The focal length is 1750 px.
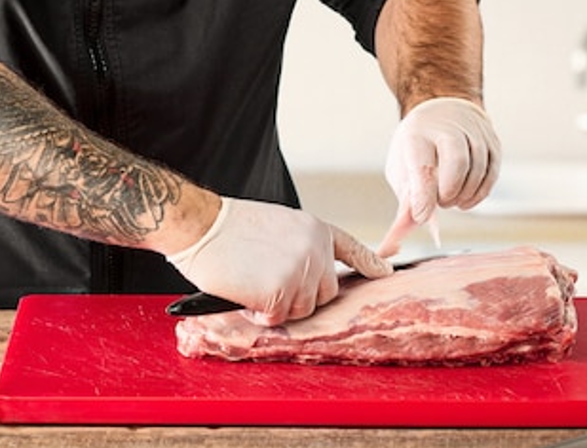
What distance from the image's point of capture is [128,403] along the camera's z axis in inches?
74.7

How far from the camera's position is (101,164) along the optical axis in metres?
2.10

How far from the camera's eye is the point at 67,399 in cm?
190

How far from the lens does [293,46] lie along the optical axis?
4650 mm

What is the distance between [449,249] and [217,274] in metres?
2.00

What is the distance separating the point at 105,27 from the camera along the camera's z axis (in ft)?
7.92

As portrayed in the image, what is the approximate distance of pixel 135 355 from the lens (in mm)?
2061

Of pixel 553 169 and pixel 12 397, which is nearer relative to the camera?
pixel 12 397

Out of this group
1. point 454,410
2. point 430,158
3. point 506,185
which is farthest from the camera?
point 506,185

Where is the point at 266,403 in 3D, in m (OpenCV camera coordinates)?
(-0.03, 0.19, 1.90)

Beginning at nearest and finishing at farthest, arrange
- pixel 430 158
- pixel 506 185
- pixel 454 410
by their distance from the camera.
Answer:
pixel 454 410
pixel 430 158
pixel 506 185

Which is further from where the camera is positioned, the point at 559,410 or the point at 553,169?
the point at 553,169

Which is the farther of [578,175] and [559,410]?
[578,175]

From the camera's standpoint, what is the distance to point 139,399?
6.23 ft

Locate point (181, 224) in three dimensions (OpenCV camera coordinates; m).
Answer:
(-0.13, 0.00, 2.07)

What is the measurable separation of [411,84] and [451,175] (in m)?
0.27

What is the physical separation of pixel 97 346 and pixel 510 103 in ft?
8.91

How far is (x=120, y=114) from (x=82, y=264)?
221mm

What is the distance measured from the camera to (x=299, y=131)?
469cm

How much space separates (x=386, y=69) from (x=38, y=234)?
1.90 feet

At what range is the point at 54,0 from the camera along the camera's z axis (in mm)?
2402

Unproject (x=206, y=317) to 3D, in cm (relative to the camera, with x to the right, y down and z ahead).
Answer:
(-10, 11, 207)

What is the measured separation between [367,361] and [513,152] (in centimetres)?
270
